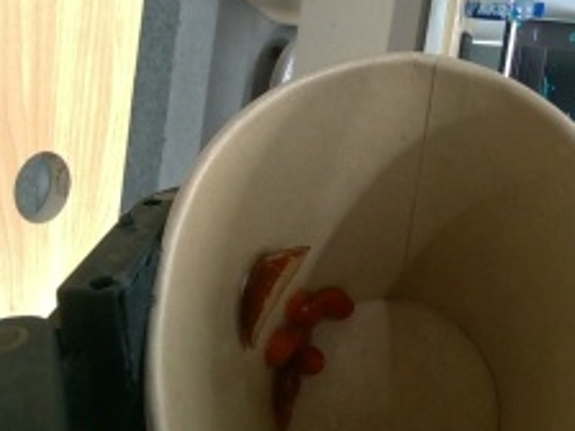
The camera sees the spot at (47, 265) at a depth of 41.0 centimetres.
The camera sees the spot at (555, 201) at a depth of 8.8 centimetres.
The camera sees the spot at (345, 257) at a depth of 12.9 centimetres.
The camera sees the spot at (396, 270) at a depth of 13.6 centimetres.
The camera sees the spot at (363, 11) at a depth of 143.1 centimetres.
